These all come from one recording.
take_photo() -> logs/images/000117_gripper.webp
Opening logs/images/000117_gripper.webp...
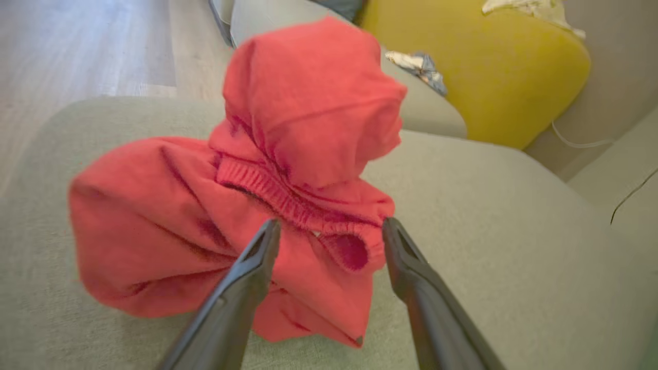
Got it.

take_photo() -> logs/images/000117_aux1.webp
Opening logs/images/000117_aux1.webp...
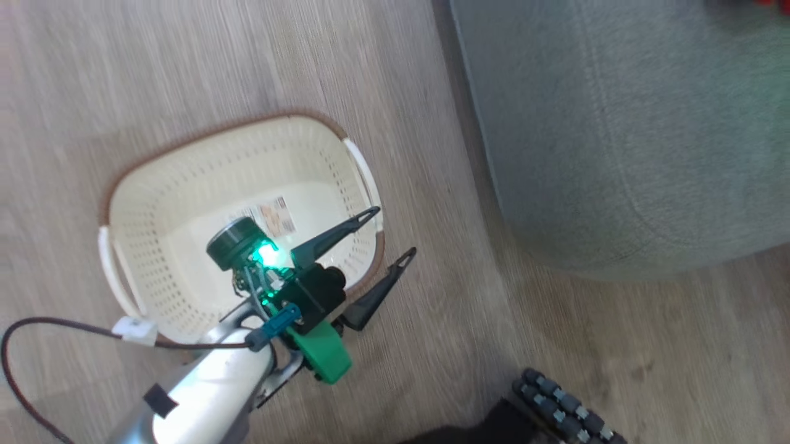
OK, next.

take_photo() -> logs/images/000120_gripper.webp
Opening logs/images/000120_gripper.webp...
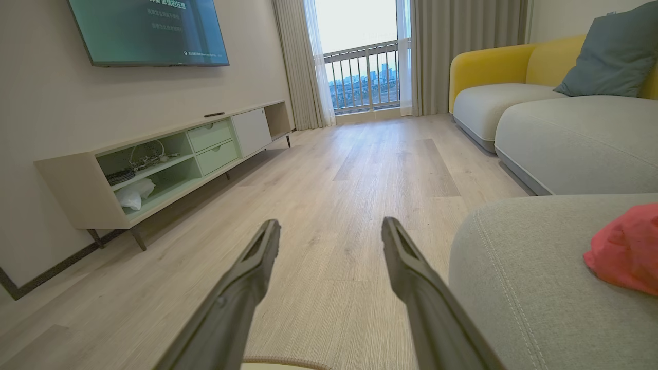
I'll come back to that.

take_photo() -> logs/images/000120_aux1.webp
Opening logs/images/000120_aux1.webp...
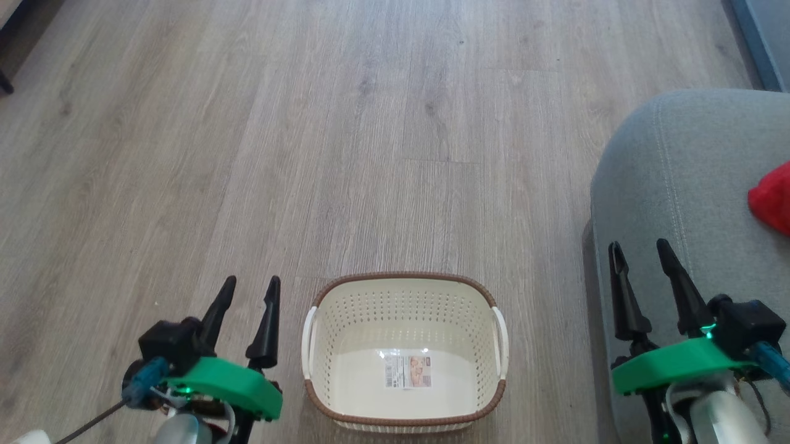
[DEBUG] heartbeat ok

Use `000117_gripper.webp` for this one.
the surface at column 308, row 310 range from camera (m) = 0.15
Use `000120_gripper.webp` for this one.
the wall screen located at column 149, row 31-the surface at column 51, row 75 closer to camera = surface at column 51, row 75
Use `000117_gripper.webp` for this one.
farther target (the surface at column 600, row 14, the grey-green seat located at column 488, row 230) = surface at column 600, row 14
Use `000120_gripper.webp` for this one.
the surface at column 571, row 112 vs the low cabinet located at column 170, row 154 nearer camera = surface at column 571, row 112
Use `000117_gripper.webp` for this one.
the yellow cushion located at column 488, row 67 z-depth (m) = 0.80
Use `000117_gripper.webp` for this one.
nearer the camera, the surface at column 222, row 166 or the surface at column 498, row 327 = surface at column 222, row 166
